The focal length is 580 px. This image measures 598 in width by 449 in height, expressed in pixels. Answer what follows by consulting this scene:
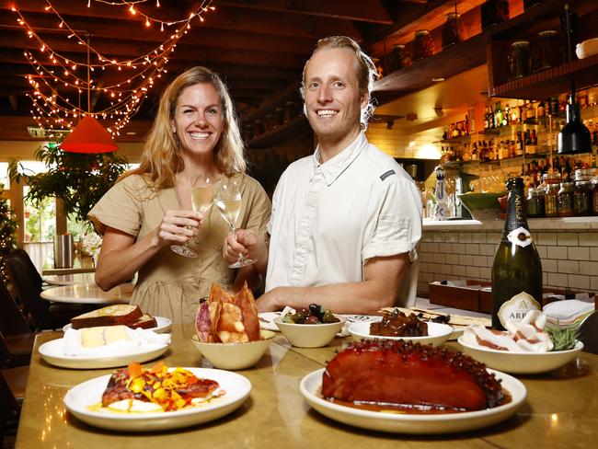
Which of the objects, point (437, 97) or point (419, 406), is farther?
point (437, 97)

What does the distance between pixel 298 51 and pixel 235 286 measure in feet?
17.0

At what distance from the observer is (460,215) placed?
14.7ft

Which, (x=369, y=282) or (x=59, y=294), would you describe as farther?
(x=59, y=294)

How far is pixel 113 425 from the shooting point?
2.32 ft

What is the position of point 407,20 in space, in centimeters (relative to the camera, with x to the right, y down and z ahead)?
(100, -188, 540)

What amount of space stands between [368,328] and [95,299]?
2.31 metres

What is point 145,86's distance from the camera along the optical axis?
328 inches

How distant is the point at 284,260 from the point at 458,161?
17.3 feet

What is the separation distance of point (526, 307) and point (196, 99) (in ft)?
4.33

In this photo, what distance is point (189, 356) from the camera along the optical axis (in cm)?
118

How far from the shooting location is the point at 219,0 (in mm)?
4957

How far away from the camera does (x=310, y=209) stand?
1980 mm

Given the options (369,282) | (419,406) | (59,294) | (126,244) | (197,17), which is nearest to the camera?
(419,406)

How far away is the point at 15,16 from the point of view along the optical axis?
5.62m

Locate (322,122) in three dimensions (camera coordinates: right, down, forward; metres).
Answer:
(0.08, -0.34, 1.94)

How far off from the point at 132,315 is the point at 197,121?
2.87 feet

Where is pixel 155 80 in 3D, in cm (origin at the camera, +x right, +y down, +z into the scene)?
(-203, -203, 827)

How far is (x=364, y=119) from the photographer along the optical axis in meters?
2.21

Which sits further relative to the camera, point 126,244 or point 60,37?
point 60,37

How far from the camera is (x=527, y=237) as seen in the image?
1.36 metres

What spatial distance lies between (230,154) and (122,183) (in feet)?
1.40

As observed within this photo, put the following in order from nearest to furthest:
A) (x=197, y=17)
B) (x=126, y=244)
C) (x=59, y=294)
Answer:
1. (x=126, y=244)
2. (x=59, y=294)
3. (x=197, y=17)
